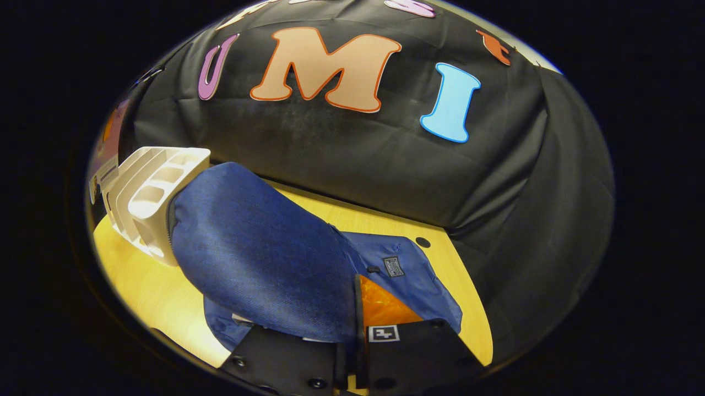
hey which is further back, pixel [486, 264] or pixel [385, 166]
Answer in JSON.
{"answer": "pixel [486, 264]"}

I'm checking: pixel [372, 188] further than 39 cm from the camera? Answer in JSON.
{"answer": true}

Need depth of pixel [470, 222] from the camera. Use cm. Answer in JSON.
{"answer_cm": 59.2}

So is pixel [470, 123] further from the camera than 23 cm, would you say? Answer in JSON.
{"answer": true}

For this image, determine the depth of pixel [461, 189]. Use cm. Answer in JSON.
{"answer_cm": 52.0}

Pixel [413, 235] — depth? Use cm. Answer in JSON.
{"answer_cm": 53.1}

